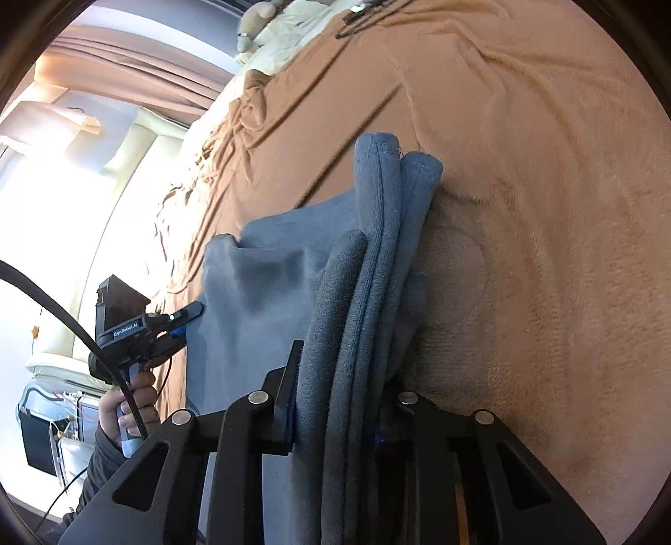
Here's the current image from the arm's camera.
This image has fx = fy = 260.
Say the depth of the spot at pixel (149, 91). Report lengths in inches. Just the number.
40.7

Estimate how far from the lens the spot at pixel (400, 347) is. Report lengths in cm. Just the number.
10.1

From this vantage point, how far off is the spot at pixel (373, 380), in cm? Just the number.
8.4

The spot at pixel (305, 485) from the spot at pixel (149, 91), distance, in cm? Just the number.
194.8

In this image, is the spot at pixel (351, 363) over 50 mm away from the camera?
Yes

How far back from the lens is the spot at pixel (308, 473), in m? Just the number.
0.070

